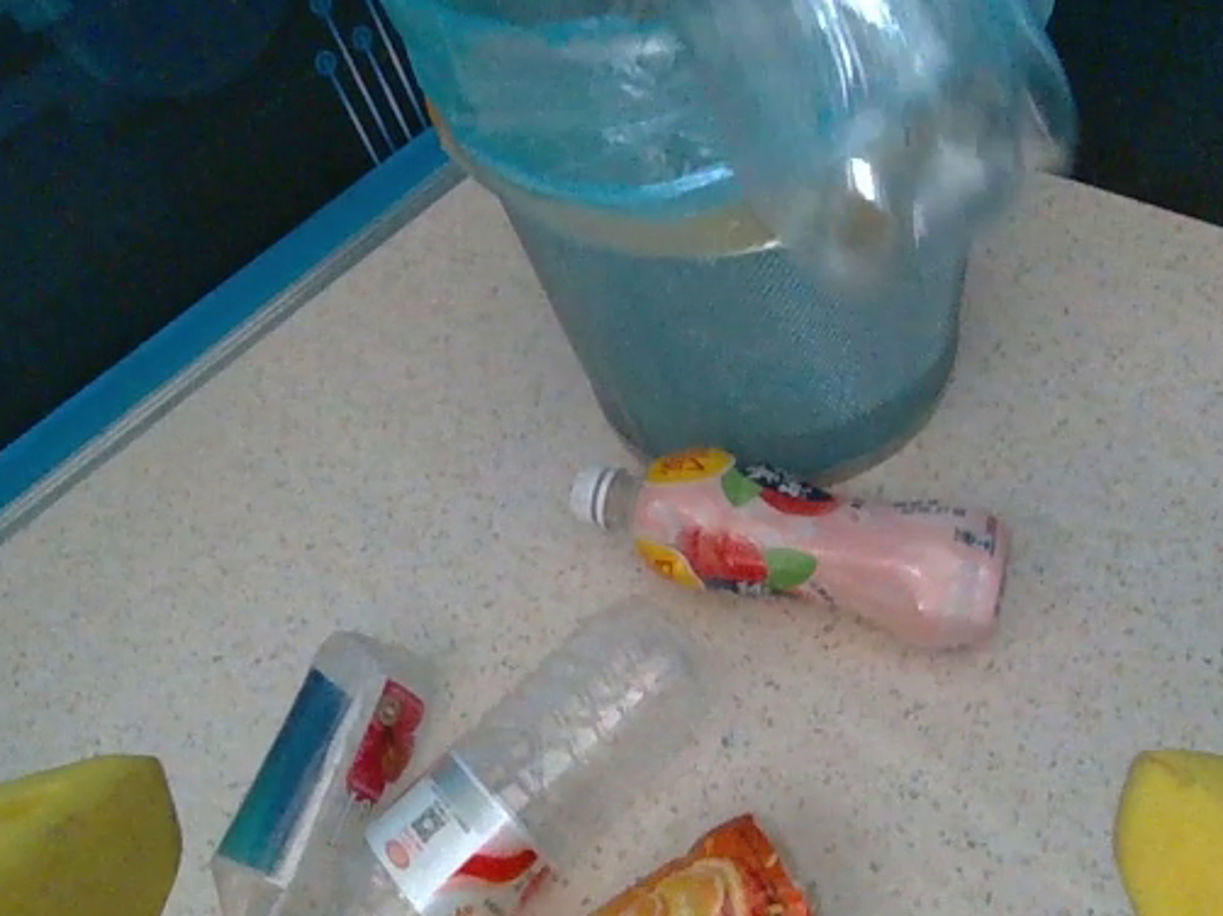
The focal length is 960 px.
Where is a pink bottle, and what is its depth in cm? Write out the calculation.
Pixel: (727, 524)
Edge pixels: (572, 490), (999, 590)
Size in the image = sqrt((999 - 572)^2 + (590 - 490)^2) = 439 px
Real size: about 20.4 cm
Depth = focal length * real size / size in the image = 960 * 20.4 / 439 = 44.6 cm
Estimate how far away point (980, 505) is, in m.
0.482
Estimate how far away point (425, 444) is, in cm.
59.1
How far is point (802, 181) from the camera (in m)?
0.314
